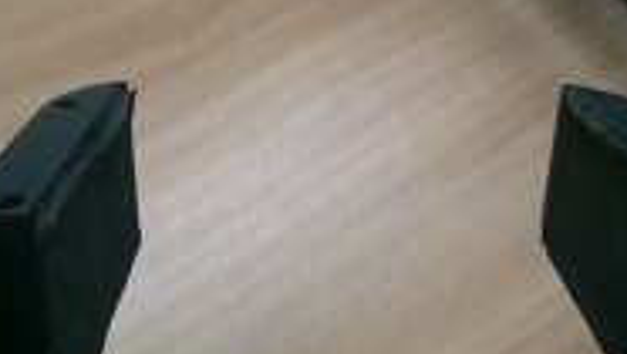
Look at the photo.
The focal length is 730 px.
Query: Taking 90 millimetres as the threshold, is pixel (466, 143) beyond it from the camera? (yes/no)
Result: yes
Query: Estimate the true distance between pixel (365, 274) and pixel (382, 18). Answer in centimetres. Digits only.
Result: 7.8
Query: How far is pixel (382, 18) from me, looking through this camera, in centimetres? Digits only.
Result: 20.9
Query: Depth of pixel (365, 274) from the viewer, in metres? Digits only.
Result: 0.172
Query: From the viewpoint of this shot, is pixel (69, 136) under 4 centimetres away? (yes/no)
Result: no
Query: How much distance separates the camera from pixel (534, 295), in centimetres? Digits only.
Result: 18.1
